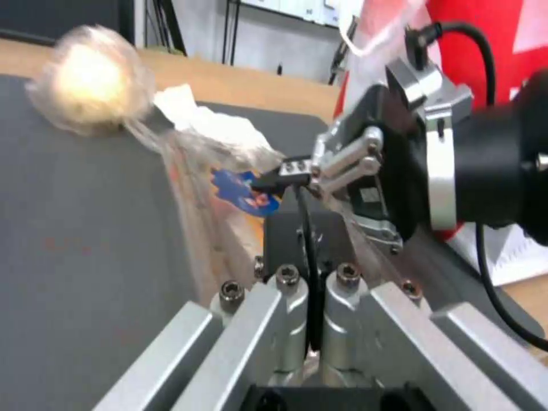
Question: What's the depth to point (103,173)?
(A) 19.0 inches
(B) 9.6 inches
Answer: (B) 9.6 inches

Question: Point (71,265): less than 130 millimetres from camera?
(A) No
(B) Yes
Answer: (A) No

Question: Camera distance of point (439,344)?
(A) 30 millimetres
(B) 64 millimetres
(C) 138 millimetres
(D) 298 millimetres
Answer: (B) 64 millimetres

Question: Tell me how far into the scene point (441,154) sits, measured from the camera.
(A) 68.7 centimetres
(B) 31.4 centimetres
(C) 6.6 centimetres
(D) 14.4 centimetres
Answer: (D) 14.4 centimetres

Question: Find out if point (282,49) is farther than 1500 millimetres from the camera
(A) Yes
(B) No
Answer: (A) Yes

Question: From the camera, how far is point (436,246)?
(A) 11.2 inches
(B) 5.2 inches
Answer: (A) 11.2 inches

